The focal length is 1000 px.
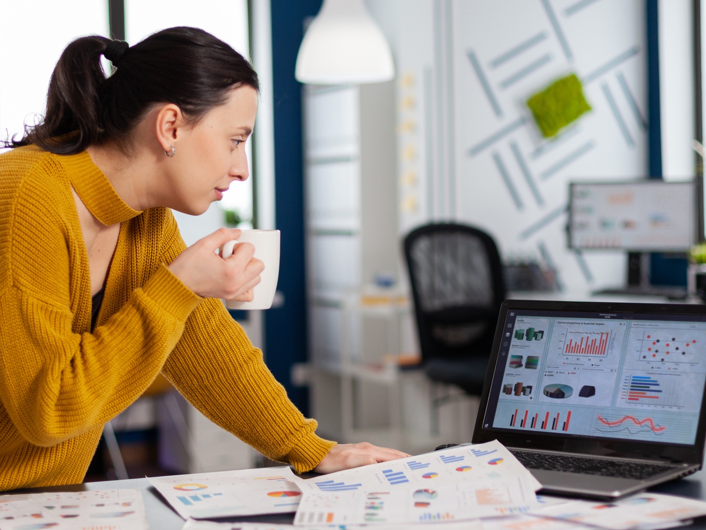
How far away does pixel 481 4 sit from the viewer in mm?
4626

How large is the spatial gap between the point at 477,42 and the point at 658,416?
3570 mm

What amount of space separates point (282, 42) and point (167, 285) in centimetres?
419

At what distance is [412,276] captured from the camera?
158 inches

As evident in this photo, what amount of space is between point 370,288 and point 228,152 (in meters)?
3.43

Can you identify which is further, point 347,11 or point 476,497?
point 347,11

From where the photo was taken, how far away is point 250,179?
5507 mm

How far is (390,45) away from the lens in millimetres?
4975

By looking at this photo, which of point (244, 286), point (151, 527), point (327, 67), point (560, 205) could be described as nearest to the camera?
point (151, 527)

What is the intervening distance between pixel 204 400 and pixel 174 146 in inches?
15.1

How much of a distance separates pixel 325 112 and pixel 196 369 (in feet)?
12.4

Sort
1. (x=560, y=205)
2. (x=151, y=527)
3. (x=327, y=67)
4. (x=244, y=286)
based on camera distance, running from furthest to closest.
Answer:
1. (x=560, y=205)
2. (x=327, y=67)
3. (x=244, y=286)
4. (x=151, y=527)

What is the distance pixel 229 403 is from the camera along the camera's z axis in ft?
4.76

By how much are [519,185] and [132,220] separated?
347 centimetres

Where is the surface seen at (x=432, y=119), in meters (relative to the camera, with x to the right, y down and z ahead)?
(0.37, -0.68, 4.68)

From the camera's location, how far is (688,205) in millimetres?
4171

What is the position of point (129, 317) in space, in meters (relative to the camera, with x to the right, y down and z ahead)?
(-0.27, 0.06, 1.20)

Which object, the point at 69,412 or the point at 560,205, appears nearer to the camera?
the point at 69,412

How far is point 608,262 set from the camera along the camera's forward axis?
4.97m

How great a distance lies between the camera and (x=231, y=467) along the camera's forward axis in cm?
442

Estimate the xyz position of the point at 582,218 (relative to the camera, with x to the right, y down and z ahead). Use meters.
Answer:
(1.01, -0.21, 4.43)

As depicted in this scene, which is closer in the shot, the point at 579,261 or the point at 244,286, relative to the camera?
the point at 244,286

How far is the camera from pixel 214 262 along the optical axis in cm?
125
